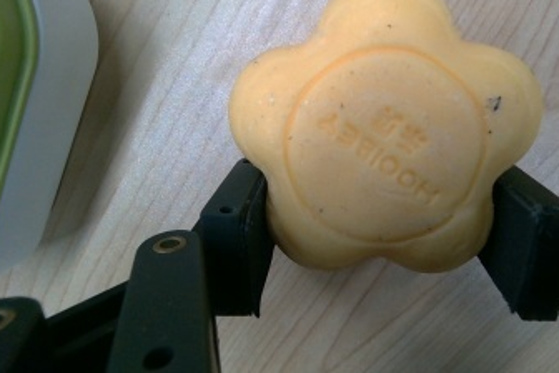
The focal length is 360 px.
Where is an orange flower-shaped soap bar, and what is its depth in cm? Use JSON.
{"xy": [386, 112], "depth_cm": 6.1}
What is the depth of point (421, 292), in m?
0.114
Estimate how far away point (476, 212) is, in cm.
7.0
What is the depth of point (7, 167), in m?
0.079
